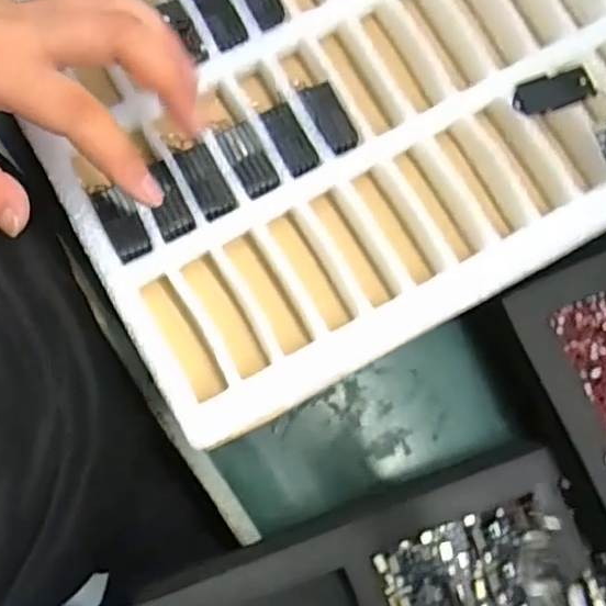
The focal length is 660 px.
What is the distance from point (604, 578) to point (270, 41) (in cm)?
35.9

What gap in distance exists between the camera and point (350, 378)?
1.406ft

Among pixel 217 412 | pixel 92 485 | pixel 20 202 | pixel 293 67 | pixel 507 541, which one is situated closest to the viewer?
pixel 20 202

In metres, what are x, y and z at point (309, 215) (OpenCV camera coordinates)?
(0.002, -0.045, 0.341)

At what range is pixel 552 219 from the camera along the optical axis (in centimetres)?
36.3

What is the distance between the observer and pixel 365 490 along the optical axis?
1.405 ft

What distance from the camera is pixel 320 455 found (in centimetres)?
42.5

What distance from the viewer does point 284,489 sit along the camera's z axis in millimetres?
419

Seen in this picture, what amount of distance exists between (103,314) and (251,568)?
0.551 feet

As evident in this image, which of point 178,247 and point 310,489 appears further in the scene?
point 310,489

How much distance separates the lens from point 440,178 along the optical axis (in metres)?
0.358

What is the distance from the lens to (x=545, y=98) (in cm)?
36.1

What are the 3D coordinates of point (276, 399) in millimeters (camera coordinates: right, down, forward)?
(-15, 45, 325)

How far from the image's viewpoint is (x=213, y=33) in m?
0.339

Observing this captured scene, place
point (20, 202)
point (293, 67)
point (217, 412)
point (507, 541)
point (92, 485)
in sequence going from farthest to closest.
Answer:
point (92, 485) > point (507, 541) > point (293, 67) > point (217, 412) > point (20, 202)

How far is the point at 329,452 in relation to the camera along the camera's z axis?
16.79 inches

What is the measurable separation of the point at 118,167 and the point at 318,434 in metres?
0.233

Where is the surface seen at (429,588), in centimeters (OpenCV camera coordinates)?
(6.8, 16.1, 40.9)

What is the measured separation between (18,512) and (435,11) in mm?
340

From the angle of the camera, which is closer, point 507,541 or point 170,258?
point 170,258

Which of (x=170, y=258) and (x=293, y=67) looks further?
(x=293, y=67)

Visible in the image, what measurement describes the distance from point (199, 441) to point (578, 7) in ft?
1.030

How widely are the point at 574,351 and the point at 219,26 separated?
0.270 m
